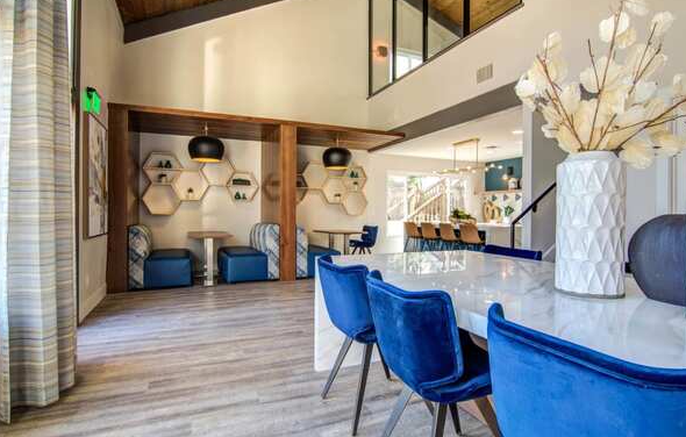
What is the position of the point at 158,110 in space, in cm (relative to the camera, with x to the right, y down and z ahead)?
(-252, -148, 520)

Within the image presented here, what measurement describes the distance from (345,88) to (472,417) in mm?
6977

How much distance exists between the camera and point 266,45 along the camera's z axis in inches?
277

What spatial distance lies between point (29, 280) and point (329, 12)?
288 inches

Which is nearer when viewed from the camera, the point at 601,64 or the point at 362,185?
the point at 601,64

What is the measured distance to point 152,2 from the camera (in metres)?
5.75

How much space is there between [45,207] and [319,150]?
18.9 ft

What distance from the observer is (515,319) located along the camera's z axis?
102 centimetres

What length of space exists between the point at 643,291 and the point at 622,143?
1.65ft

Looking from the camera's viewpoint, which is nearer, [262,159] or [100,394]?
[100,394]

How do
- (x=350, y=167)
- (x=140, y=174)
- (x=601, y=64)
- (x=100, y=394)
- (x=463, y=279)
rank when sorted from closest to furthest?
(x=601, y=64), (x=463, y=279), (x=100, y=394), (x=140, y=174), (x=350, y=167)

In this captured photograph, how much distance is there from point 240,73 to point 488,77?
4.34 m

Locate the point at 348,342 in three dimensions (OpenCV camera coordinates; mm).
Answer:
(31, 667, 2022)

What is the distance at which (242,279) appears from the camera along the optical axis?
5.68 m

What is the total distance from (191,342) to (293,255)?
9.21 feet

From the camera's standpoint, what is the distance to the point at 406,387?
4.75ft

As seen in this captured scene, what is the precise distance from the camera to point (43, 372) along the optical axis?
7.06ft

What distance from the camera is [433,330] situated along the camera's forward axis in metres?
1.16

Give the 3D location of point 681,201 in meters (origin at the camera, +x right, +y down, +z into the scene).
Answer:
(2.99, -0.15, 3.19)

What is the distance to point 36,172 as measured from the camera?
6.76 ft

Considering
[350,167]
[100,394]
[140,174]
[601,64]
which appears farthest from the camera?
[350,167]

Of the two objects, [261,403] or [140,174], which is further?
[140,174]

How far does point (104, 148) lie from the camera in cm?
466
